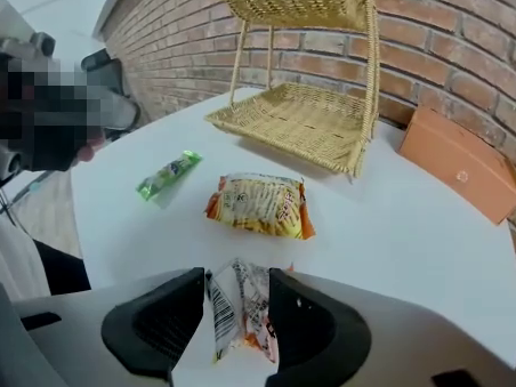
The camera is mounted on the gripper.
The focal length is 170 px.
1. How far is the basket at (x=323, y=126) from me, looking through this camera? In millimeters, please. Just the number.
281
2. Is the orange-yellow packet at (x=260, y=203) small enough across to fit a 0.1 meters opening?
Yes.
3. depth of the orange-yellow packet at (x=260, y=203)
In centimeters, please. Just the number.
15.4
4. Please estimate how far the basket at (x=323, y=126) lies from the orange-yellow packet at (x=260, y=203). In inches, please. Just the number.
8.8
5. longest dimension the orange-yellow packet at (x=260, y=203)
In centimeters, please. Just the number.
8.6
